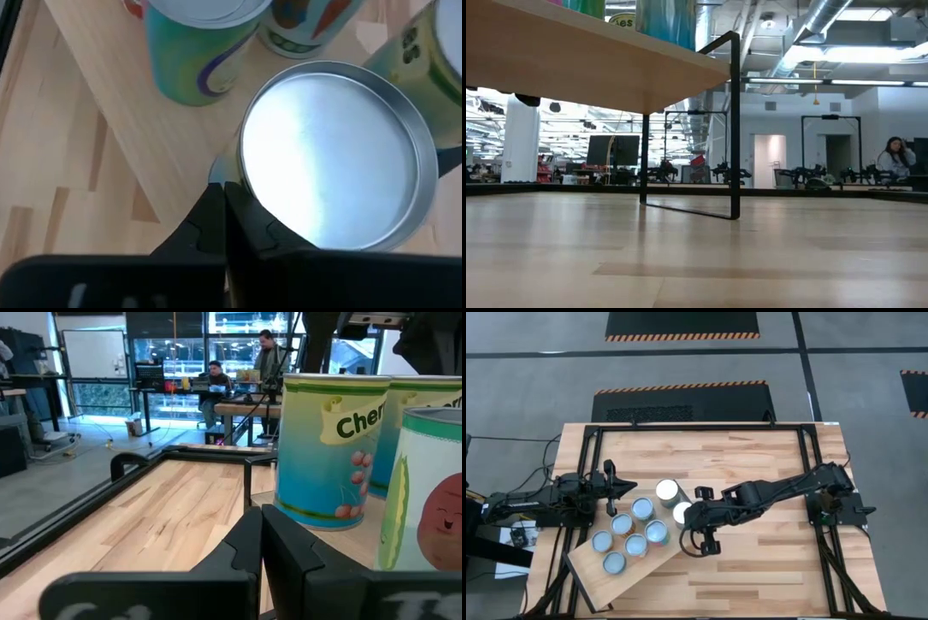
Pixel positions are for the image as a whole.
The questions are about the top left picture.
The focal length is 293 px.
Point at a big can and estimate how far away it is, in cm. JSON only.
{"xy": [335, 154], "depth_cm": 11.1}
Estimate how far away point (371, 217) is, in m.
0.105
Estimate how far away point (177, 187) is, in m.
0.188
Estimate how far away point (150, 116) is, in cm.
20.0
